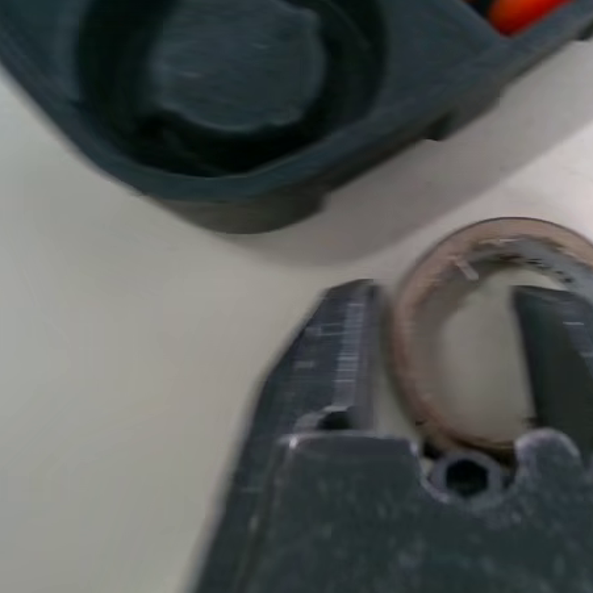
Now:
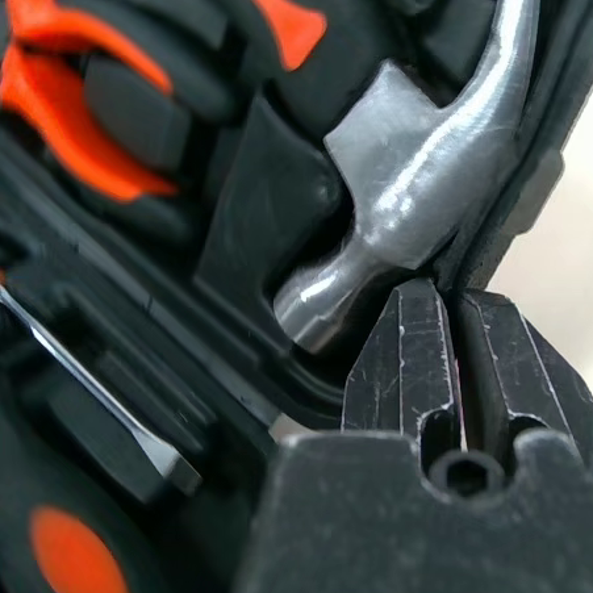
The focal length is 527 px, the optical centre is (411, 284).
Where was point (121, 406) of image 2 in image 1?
out of view
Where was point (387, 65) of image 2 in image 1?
out of view
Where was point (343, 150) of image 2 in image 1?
out of view
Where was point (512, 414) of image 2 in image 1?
on the gripper
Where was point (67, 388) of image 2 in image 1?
out of view
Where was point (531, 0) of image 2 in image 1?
out of view
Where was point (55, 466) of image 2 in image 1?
out of view
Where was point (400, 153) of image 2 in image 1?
out of view
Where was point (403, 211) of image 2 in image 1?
out of view
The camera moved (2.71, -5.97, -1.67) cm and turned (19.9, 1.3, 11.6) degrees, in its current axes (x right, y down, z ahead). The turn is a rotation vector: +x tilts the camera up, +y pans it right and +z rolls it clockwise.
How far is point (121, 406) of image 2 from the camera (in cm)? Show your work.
Same point in image 1: out of view, so can't triangulate
Estimated depth ~ 13.6 cm
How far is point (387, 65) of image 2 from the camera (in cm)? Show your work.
Same point in image 1: out of view, so can't triangulate
Estimated depth ~ 9.7 cm
